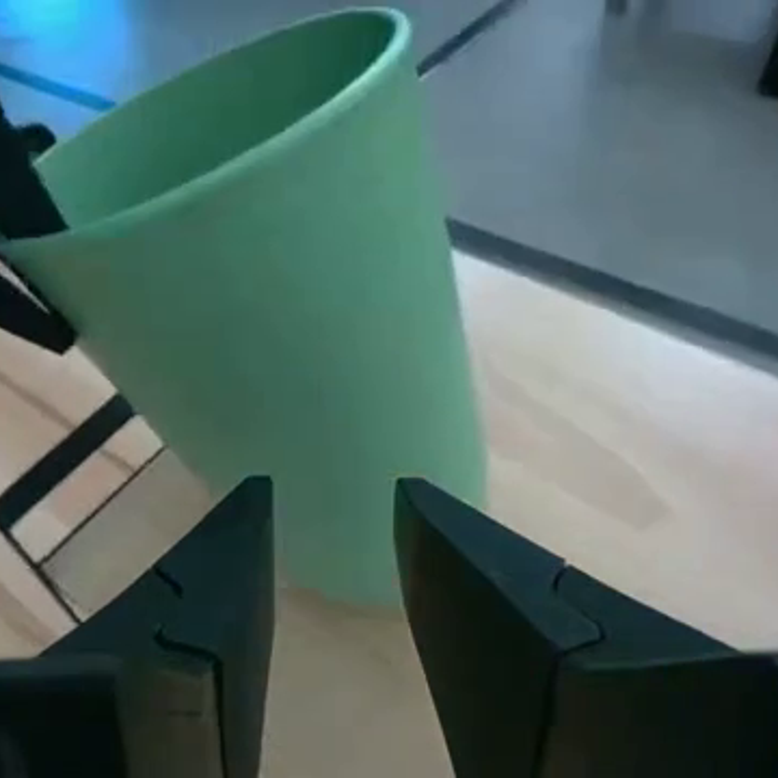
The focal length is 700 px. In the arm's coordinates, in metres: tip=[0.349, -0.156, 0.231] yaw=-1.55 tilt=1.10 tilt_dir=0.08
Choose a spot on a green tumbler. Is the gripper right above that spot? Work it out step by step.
Green tumbler: pixel (247, 273)
Where the gripper would land: (372, 709)
Error right in the image ≈ -0.013 m
Error up in the image ≈ 0.024 m
Image right, in the arm's axes = (cos(yaw), sin(yaw)) = (cos(-1.55), sin(-1.55)) = (0.021, -1.000)
Image up, in the arm's axes = (-sin(yaw), cos(yaw)) = (1.000, 0.021)
Move = error right × image right + error up × image up = -0.013 × (0.021, -1.000) + 0.024 × (1.000, 0.021) = (0.024, 0.014) m
Target = tip + move = (0.349, -0.156) + (0.024, 0.014) = (0.373, -0.142) m
Distance to move = √(0.024² + 0.014²) = 0.028 m
Lined up (within 0.02 m)? 0.028 ≥ 0.02, so no
